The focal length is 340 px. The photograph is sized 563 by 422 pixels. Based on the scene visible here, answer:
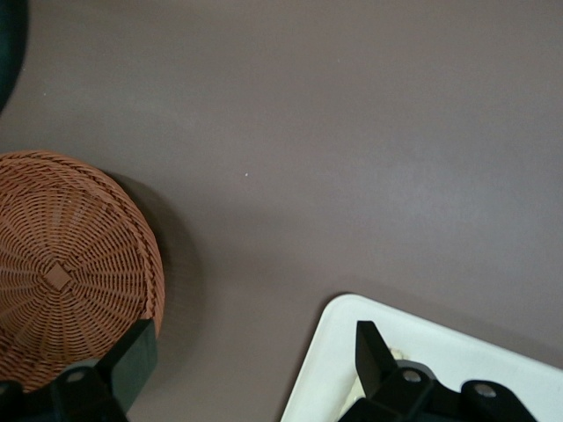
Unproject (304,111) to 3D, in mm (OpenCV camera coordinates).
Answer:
(24, -119, 390)

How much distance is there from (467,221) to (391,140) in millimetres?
126

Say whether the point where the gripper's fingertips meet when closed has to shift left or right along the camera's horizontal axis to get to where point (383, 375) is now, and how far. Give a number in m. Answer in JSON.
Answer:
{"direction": "right", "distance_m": 0.045}

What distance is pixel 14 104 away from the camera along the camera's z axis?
41.6cm

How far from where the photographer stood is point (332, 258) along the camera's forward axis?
0.397m

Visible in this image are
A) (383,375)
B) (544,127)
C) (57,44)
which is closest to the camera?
(383,375)

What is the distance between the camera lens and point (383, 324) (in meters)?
0.394

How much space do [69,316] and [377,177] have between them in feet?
1.325

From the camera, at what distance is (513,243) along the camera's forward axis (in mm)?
381

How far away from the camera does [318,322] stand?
1.322 ft

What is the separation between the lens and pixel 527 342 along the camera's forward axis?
386 millimetres

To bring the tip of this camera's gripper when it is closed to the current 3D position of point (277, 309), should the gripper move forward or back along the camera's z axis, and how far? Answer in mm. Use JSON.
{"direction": "forward", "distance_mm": 242}

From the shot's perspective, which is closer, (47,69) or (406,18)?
(406,18)

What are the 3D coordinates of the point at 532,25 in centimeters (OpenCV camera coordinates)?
(26.8, -20.5, 36.7)

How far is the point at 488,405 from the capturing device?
0.090 m

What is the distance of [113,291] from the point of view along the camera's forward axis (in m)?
0.405

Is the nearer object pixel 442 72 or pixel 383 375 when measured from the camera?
pixel 383 375

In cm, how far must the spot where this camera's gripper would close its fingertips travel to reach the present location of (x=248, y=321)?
25.9

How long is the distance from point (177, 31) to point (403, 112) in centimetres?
27.8

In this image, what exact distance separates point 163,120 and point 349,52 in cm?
22.9

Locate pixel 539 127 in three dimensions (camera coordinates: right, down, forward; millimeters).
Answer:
(281, -96, 372)

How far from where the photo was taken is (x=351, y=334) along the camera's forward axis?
397mm

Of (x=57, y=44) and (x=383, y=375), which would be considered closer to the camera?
(x=383, y=375)

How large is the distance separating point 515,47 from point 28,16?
1.845 ft

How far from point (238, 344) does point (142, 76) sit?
34.1 centimetres

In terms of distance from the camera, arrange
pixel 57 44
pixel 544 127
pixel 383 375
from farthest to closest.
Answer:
pixel 57 44, pixel 544 127, pixel 383 375

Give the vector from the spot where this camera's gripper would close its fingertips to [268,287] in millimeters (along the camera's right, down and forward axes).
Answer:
(-6, 32, 241)
